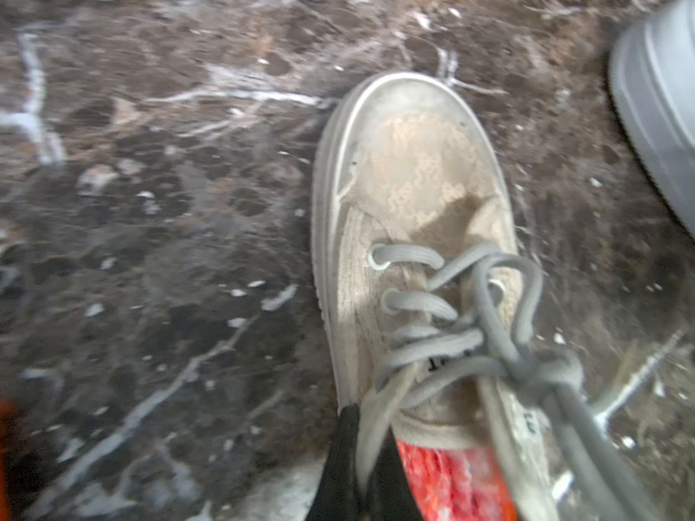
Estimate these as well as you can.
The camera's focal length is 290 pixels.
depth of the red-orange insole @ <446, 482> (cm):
8.9
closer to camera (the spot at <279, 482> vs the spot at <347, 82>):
spot at <279, 482>
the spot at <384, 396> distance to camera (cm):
8.5
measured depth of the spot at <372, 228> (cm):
10.7
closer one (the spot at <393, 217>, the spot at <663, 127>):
spot at <393, 217>
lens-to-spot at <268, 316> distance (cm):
14.6
